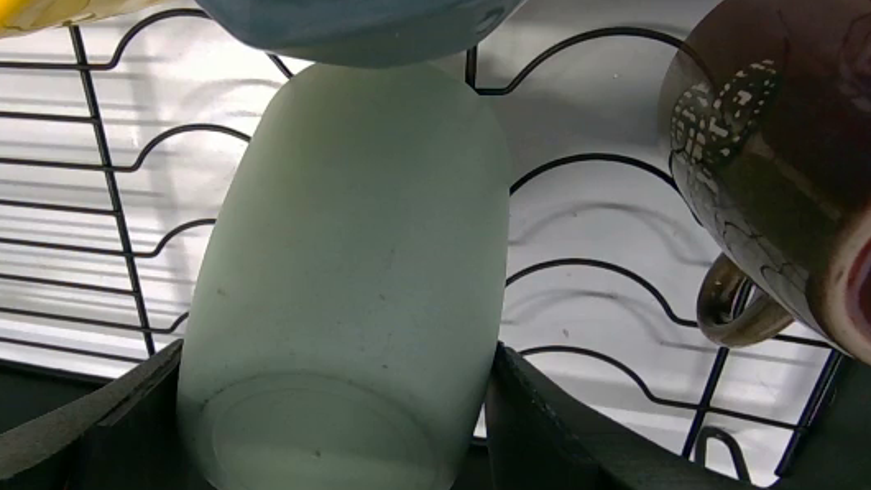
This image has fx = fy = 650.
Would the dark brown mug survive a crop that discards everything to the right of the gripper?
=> no
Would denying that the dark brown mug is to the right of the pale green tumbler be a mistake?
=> yes
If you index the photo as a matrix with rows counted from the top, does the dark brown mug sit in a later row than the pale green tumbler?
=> no
